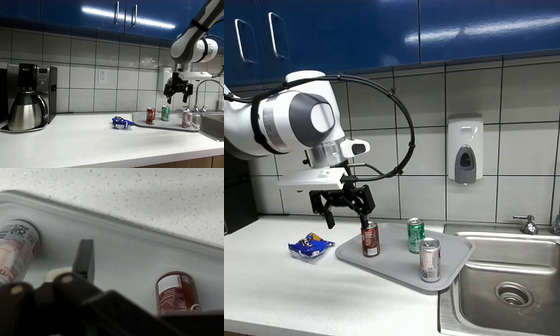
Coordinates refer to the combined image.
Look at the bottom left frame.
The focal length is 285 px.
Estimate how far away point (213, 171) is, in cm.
33.5
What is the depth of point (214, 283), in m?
0.415
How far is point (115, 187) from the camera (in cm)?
35.2
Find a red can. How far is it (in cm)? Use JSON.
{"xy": [176, 292], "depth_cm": 36.9}
